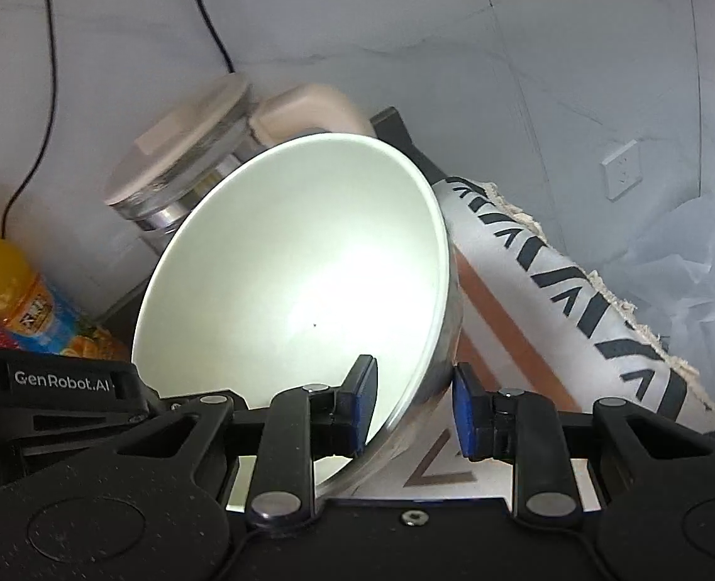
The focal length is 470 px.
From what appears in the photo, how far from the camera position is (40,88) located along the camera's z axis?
374 mm

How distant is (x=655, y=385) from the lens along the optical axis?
0.238 m

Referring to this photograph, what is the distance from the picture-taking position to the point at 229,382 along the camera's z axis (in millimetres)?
206

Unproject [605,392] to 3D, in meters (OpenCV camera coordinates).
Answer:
(0.149, 0.065, 0.253)

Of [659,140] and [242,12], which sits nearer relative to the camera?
[242,12]

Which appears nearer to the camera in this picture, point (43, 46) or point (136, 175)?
point (136, 175)

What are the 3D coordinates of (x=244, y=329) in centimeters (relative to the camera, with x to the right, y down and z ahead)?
(-5.2, 1.8, 21.3)

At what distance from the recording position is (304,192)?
0.635 feet

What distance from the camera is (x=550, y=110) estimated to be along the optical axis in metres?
0.582

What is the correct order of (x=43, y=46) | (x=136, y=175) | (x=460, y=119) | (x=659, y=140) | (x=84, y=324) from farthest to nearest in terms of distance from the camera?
1. (x=659, y=140)
2. (x=460, y=119)
3. (x=84, y=324)
4. (x=43, y=46)
5. (x=136, y=175)

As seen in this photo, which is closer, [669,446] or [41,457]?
[669,446]

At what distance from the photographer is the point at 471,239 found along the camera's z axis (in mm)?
387

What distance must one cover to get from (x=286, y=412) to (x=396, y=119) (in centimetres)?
48.1

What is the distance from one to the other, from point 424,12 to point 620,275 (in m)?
0.612

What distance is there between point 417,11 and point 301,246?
1.274ft

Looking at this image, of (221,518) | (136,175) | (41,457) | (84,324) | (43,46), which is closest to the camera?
(221,518)

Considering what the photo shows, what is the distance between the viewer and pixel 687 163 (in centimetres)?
74.7

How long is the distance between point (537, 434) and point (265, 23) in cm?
46.9

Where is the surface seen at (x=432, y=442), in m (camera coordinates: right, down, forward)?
(0.047, 0.101, 0.295)

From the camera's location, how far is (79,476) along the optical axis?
0.193 ft

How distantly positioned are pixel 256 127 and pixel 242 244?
141mm

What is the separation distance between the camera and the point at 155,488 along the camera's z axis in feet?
0.196
